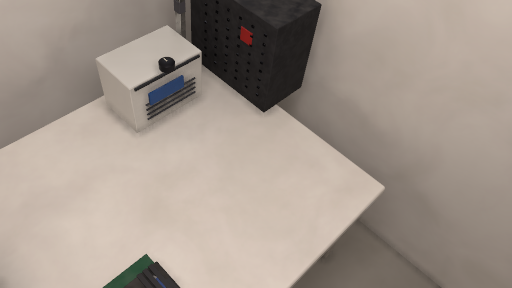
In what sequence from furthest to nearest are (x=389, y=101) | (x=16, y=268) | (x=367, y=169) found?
(x=367, y=169), (x=389, y=101), (x=16, y=268)

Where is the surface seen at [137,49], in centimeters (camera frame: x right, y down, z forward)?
(-52.6, -41.9, 188.8)

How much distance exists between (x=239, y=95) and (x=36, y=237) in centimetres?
110.9

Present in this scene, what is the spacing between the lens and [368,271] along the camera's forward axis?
2.407 meters

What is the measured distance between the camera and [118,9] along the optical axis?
2.151 meters

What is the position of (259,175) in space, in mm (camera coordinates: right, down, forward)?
(15, 138, 1869)

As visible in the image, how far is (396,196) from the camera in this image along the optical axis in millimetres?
2261

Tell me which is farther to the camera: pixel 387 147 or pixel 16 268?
pixel 387 147

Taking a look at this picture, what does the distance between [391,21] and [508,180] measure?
806 mm

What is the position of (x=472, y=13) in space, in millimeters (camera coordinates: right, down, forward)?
(760, -458, 1492)

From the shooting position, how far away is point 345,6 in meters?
1.858

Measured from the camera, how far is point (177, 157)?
188.5cm

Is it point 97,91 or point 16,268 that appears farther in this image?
point 97,91

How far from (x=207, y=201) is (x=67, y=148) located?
0.667 m

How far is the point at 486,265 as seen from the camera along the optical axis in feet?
6.770

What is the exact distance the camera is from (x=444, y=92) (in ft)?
5.687

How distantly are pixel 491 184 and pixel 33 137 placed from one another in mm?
1991

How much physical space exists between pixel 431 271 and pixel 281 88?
1.339 m

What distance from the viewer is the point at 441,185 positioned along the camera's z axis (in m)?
2.001

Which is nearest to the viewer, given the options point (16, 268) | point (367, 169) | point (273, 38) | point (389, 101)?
point (16, 268)

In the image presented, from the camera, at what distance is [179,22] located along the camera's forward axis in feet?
6.413

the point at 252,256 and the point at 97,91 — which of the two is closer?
the point at 252,256

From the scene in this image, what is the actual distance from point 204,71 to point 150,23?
1.442ft
